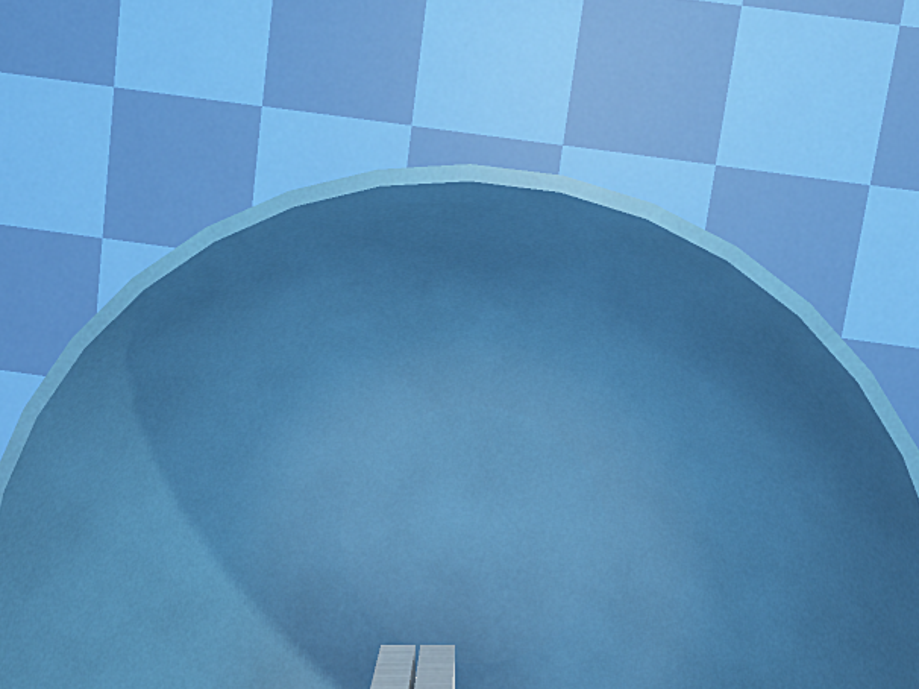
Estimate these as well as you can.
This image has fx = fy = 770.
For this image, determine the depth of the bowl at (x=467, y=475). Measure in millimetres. 224 millimeters.
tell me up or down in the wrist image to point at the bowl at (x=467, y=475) Up.
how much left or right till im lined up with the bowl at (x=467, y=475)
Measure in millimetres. 8 millimeters to the right.
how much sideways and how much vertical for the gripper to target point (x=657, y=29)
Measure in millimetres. 61 millimeters to the right, 137 millimeters up.
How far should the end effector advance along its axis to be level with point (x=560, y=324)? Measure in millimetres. 70 millimeters.
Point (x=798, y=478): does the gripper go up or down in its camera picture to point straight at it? Up.
